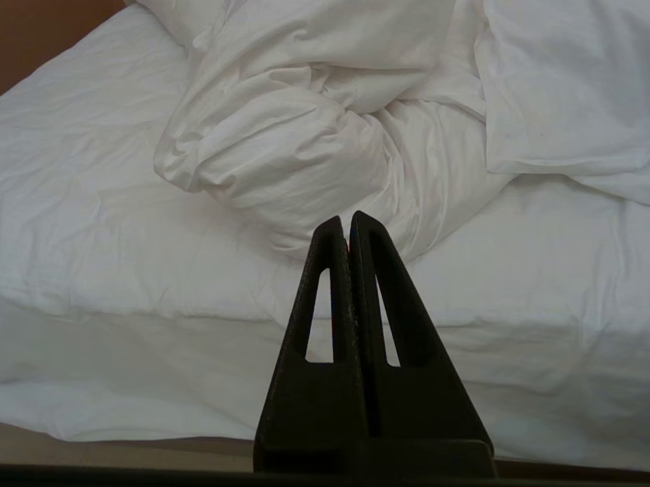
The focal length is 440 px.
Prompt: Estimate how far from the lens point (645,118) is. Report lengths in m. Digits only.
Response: 0.517

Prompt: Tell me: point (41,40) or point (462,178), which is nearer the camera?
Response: point (462,178)

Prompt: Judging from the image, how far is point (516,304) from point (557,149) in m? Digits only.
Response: 0.181

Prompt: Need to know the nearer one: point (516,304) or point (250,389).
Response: point (516,304)

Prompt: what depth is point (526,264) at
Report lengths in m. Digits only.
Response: 0.454

